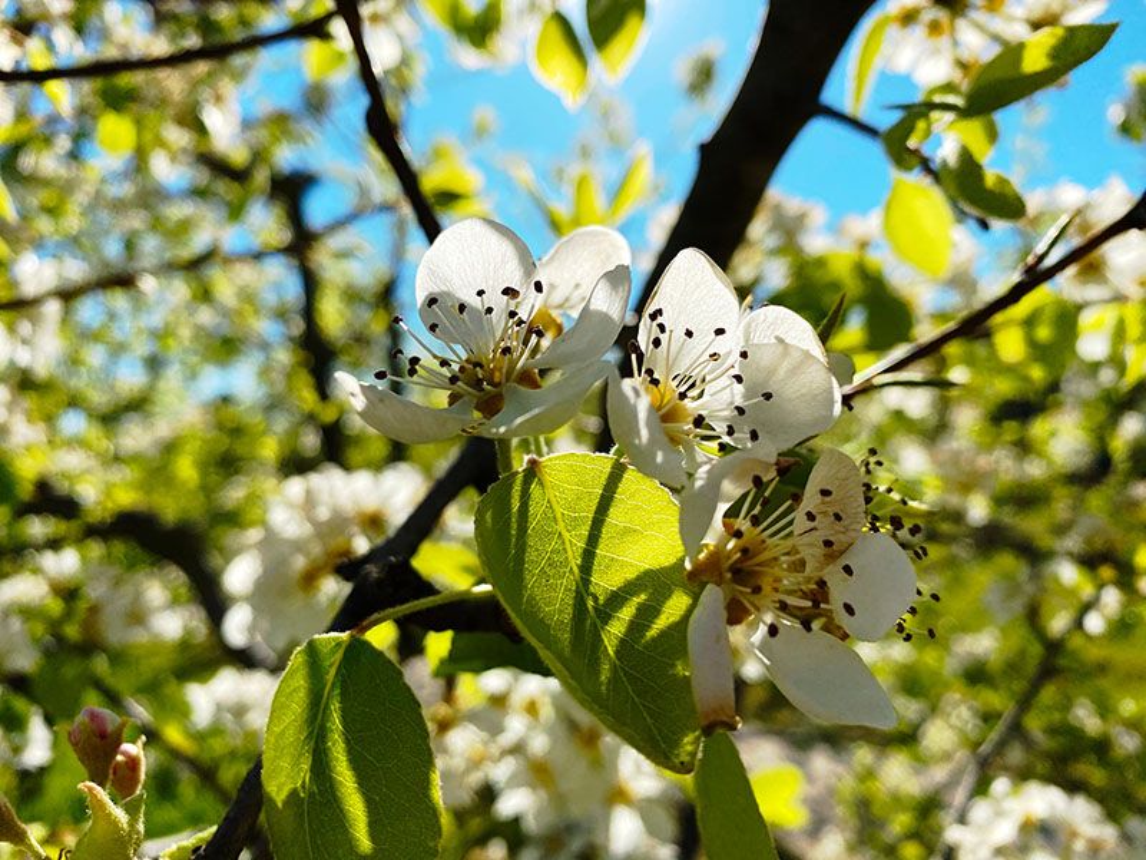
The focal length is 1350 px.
For my lab report, what is the width of the pear blossom @ x=504, y=333, in millimeters? Tell me briefly. The pear blossom @ x=504, y=333 is roughly 38 mm across.
